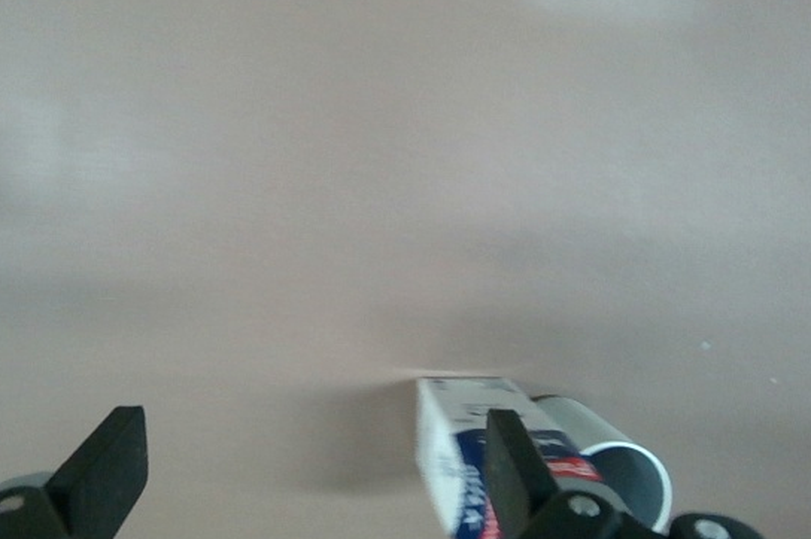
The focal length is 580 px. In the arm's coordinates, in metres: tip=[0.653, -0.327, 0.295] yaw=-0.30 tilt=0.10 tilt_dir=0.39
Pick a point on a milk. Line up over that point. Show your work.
Milk: at (456, 450)
Spot straight below the gripper: (311, 294)
Gap right in the image ~ 0.088 m
Gap up in the image ~ -0.086 m
Image right, in the arm's axes = (cos(yaw), sin(yaw)) = (cos(-0.30), sin(-0.30)) = (0.955, -0.296)
Image up, in the arm's axes = (-sin(yaw), cos(yaw)) = (0.296, 0.955)
Move = gap right * image right + gap up * image up = 0.088 * (0.955, -0.296) + (-0.086) * (0.296, 0.955) = (0.059, -0.108) m
Target = tip + move = (0.653, -0.327) + (0.059, -0.108) = (0.712, -0.435) m
Length of the move = sqrt(0.059**2 + (-0.108)**2) = 0.123 m
Lined up to begin with (within 0.02 m)? 0.123 >= 0.02, so no
